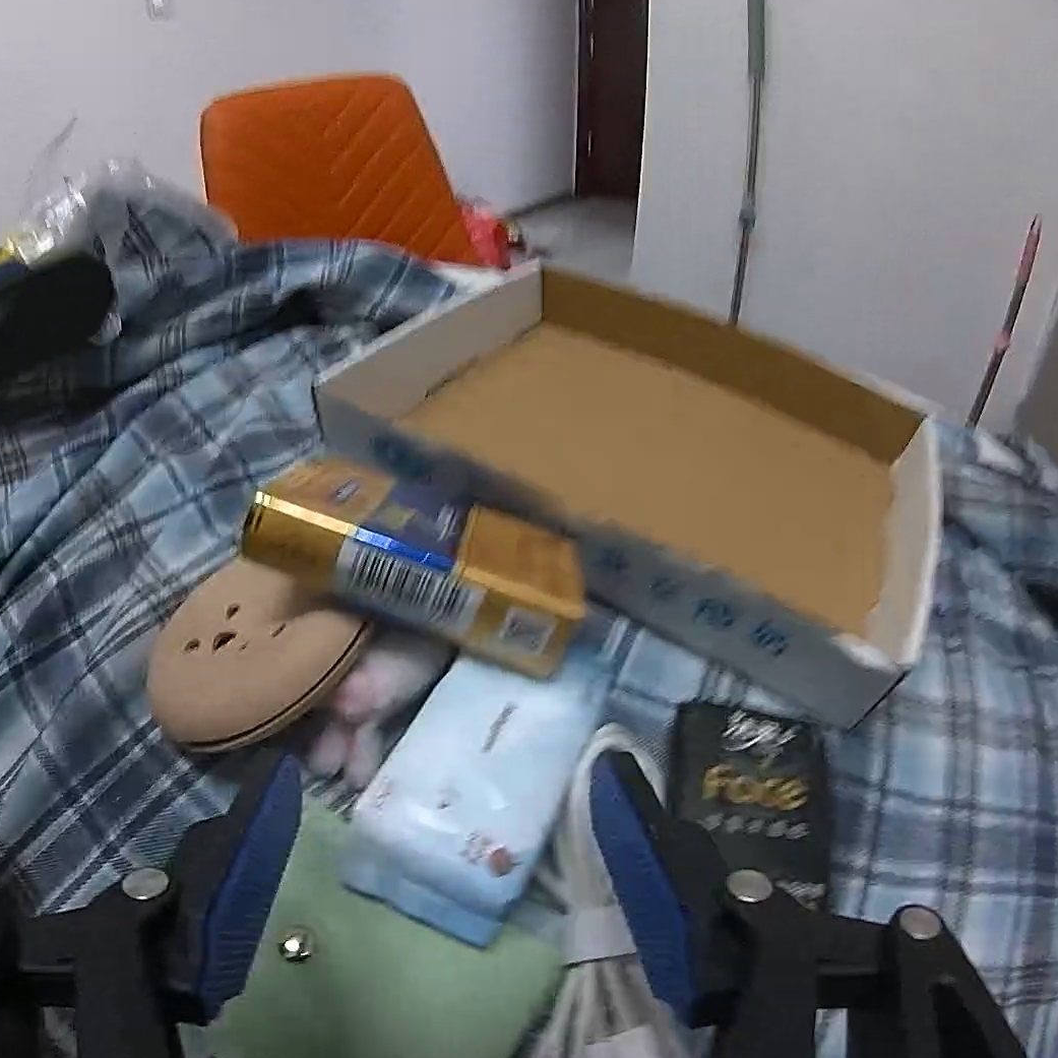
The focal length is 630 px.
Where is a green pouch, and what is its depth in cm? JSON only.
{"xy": [379, 1030], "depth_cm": 12.0}
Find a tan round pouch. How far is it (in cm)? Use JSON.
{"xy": [248, 659], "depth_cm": 16.4}
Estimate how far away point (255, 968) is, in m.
0.13
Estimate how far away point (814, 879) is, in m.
0.12
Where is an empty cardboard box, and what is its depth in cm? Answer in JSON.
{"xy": [655, 450], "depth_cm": 27.1}
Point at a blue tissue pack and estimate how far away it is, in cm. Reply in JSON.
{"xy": [482, 797], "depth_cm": 13.7}
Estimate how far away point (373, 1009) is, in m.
0.12
